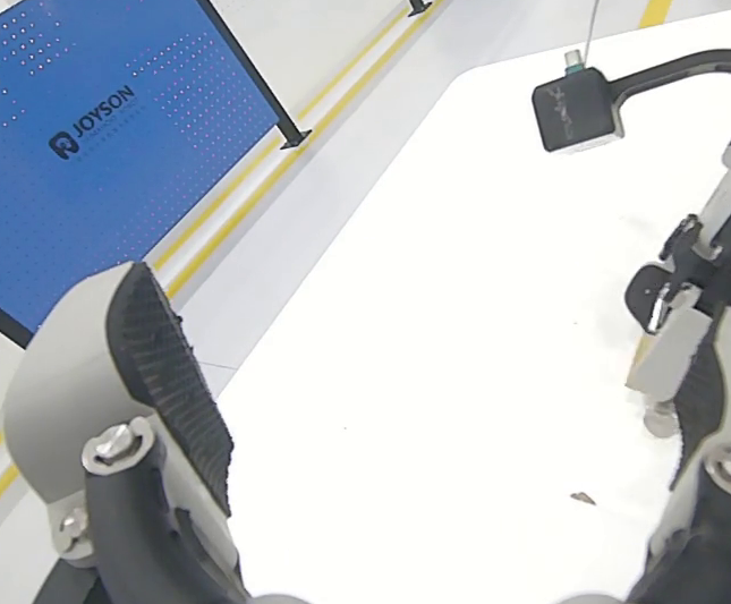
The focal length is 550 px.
<question>How far would I have to move to get from the point at (x=422, y=10) to the point at (x=211, y=171) in a straight line in m?</question>
<answer>Roughly 1.814 m.</answer>
<question>Which of the point at (x=487, y=205) and the point at (x=725, y=498) is at the greater distance from the camera?</question>
<answer>The point at (x=487, y=205).</answer>
<question>The point at (x=428, y=338) or the point at (x=211, y=171), which one's closer?</question>
<answer>The point at (x=428, y=338).</answer>
<question>In this picture, how far from the camera is the point at (x=534, y=406) in m?</question>
<answer>Roughly 0.337 m.</answer>
<question>The point at (x=422, y=10) — depth in m?</question>
<answer>Roughly 3.343 m.</answer>
